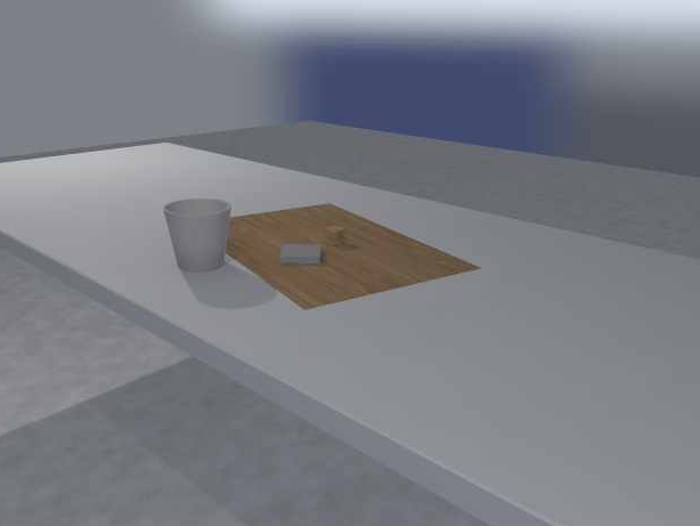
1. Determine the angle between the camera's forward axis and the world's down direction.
Around 70 deg.
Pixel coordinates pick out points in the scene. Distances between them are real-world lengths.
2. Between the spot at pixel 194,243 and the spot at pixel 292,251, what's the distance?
Around 13.6 cm.
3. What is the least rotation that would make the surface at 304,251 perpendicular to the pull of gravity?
Around 1 deg.
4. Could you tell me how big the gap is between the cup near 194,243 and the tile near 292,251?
Around 7.0 cm.
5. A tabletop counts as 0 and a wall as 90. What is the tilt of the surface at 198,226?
Around 81 deg.
